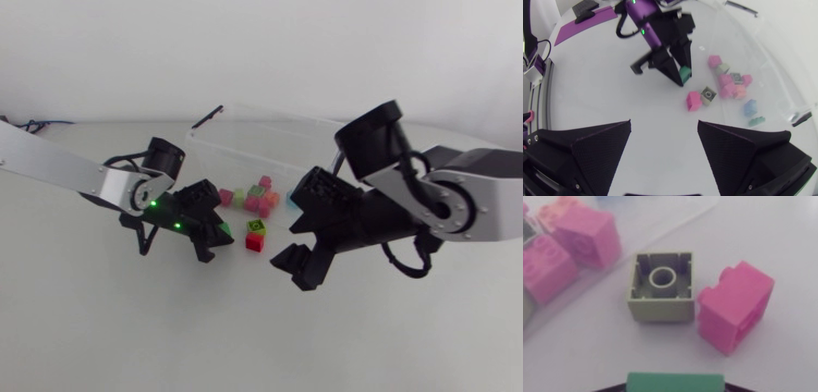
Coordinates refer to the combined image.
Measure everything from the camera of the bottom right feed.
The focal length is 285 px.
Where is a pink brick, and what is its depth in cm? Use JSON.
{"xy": [734, 307], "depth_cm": 11.6}
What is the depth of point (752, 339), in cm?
14.1
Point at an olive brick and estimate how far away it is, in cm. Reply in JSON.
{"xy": [661, 288], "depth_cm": 13.5}
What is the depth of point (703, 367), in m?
0.135
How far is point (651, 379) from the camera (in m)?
0.094
